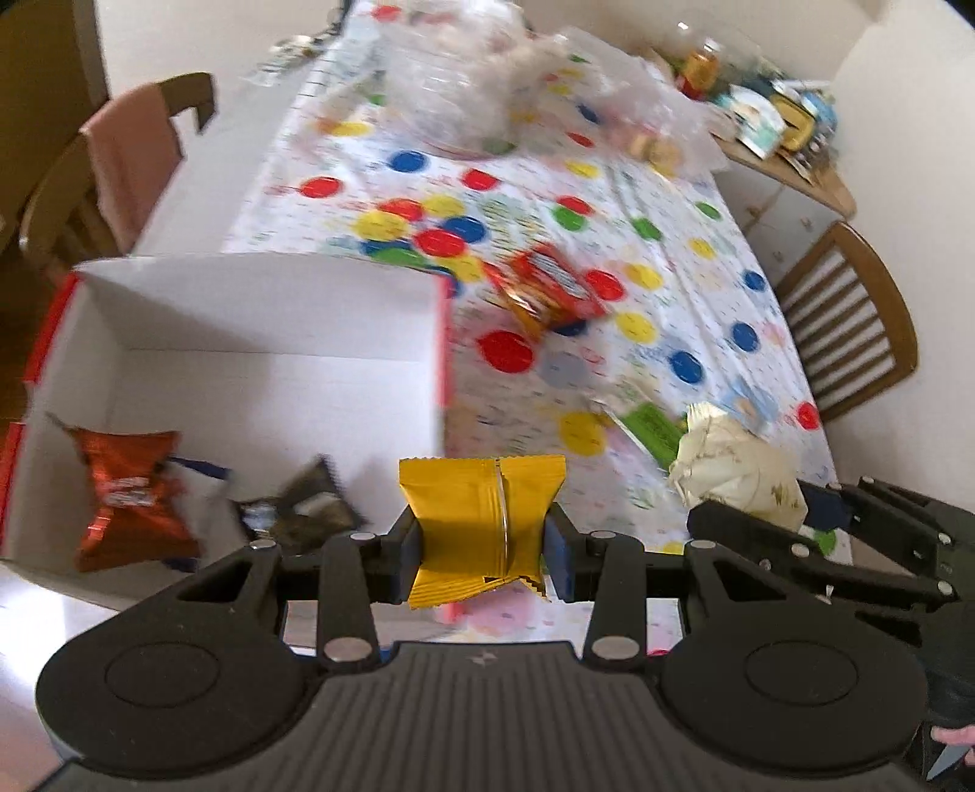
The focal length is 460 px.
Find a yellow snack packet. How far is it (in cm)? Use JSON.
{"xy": [484, 523], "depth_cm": 13.1}
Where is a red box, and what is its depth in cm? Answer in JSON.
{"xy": [275, 378], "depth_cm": 32.8}
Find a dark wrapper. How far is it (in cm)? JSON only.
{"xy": [299, 509], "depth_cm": 25.7}
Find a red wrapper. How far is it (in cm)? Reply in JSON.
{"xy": [130, 496], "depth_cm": 20.3}
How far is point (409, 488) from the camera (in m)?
0.134
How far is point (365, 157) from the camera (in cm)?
46.6
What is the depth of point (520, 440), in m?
0.357
